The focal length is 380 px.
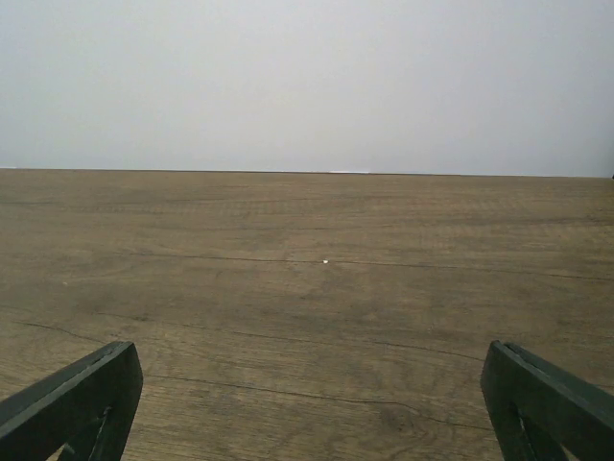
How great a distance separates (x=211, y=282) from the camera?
308 mm

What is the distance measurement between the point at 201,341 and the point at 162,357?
0.088ft

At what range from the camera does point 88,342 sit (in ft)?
0.86

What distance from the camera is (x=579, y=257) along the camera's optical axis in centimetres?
30.9

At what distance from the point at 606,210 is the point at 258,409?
0.38m

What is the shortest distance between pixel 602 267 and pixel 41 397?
368 millimetres

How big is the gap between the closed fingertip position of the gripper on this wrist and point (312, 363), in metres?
0.15

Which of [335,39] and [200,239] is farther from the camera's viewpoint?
[335,39]

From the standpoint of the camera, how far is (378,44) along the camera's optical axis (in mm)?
404

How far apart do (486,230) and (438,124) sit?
0.529 ft

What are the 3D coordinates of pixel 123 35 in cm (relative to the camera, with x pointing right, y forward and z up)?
(-21.1, 43.1, 22.7)

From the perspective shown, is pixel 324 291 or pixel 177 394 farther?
pixel 324 291

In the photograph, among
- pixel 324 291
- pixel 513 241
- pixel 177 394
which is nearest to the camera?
pixel 177 394

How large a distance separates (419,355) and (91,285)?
265 mm

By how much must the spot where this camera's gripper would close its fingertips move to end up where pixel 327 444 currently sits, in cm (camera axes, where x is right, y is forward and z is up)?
(1.0, 10.2, -7.9)

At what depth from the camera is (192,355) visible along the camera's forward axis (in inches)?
9.78

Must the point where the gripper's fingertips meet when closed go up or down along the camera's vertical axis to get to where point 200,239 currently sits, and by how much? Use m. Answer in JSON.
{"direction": "up", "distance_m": 0.026}

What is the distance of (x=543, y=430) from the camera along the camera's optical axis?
0.272 ft

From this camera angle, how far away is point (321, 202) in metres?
0.41

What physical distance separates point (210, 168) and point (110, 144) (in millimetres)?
143

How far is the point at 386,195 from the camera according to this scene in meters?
0.41

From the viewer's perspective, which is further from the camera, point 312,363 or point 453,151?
point 453,151

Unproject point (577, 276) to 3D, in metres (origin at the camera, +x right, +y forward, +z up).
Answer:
(0.214, 0.291, -0.036)

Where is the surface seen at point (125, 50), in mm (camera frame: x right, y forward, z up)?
(-214, 441, 214)

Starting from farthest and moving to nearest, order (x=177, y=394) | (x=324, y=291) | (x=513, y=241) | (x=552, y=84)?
1. (x=552, y=84)
2. (x=513, y=241)
3. (x=324, y=291)
4. (x=177, y=394)

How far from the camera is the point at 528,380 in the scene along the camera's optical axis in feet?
0.26

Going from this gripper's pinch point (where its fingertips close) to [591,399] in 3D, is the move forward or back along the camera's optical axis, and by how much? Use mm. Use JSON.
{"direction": "back", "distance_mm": 29}
